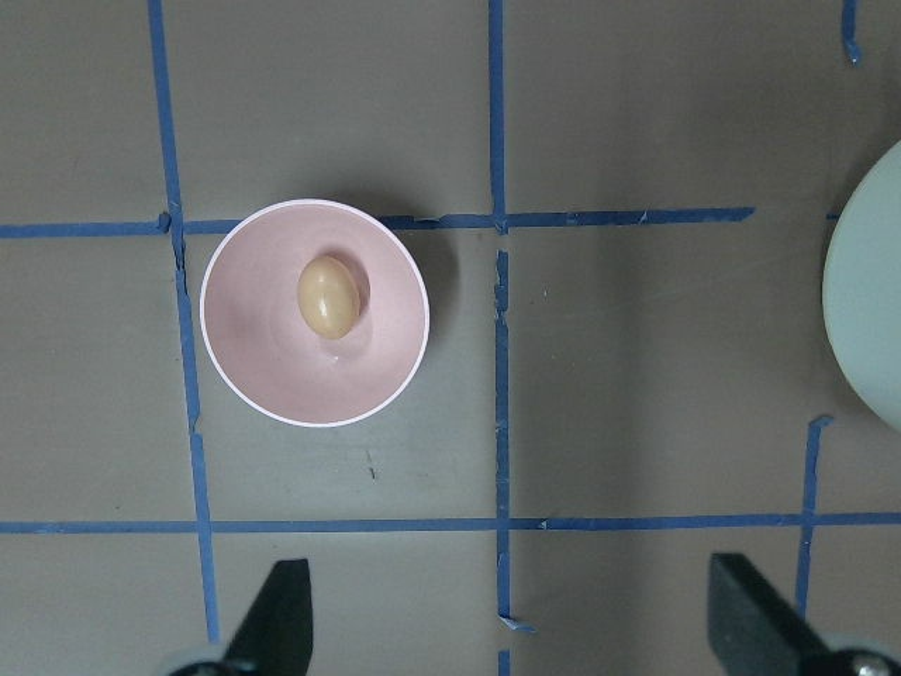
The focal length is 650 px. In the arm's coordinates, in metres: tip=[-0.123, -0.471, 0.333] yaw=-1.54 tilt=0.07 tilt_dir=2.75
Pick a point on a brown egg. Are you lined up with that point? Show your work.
Brown egg: at (328, 296)
Where the gripper would land: (483, 341)
Error right in the picture ≈ -0.108 m
Error up in the picture ≈ 0.039 m
Picture right, in the arm's axes = (cos(yaw), sin(yaw)) = (cos(-1.54), sin(-1.54)) = (0.031, -1.000)
Picture up, in the arm's axes = (-sin(yaw), cos(yaw)) = (1.000, 0.031)
Move = error right × picture right + error up × picture up = -0.108 × (0.031, -1.000) + 0.039 × (1.000, 0.031) = (0.036, 0.109) m
Goal = tip + move = (-0.123, -0.471) + (0.036, 0.109) = (-0.087, -0.362) m
Distance to move = √(0.036² + 0.109²) = 0.115 m
Lined up (within 0.02 m)? 0.115 ≥ 0.02, so no
